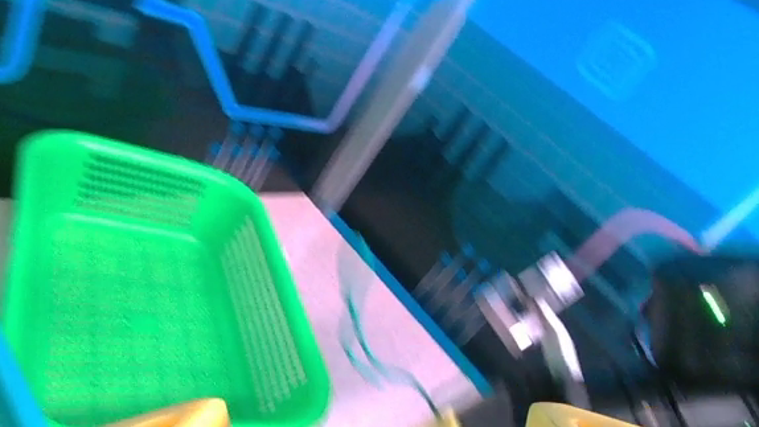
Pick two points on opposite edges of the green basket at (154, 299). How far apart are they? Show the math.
Actual size ≈ 25.8 cm
Edges: (8, 280), (298, 299)
Size in pixels = sqrt((298 - 8)^2 + (299 - 280)^2) = 291 px
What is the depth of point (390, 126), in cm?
90.1
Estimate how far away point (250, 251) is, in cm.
62.2
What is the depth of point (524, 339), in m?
0.330
